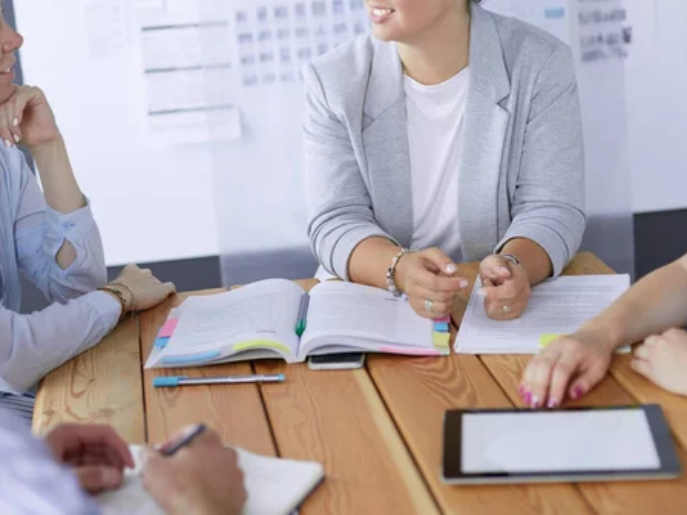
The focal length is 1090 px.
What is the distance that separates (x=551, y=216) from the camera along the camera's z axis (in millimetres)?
2045

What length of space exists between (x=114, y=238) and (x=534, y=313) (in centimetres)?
174

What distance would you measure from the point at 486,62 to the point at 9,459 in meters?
1.51

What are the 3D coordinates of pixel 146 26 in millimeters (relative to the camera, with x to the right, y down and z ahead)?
(-539, -631, 2980)

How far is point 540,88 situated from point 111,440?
1.24 meters

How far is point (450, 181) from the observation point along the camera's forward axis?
7.36ft

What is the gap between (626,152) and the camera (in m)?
3.08

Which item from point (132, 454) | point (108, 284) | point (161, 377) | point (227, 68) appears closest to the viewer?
point (132, 454)

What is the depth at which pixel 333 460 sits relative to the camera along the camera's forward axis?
130 cm

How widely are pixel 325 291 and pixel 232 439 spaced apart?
0.50 m

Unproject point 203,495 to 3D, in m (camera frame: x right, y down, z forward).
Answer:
(-0.14, 0.24, 1.09)

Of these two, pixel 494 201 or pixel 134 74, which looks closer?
pixel 494 201

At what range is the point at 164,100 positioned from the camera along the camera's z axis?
9.96ft

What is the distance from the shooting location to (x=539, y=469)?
1.21 meters

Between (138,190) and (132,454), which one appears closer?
(132,454)

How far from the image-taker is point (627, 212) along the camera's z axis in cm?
313

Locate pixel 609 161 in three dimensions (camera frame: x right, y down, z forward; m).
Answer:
(0.75, -0.27, 3.08)

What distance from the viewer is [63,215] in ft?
6.55

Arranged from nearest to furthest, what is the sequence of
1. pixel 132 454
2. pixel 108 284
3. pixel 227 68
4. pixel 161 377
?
pixel 132 454 → pixel 161 377 → pixel 108 284 → pixel 227 68

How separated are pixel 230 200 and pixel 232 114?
23cm

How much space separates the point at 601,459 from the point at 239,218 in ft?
6.19

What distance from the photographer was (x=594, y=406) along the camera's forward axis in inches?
53.6
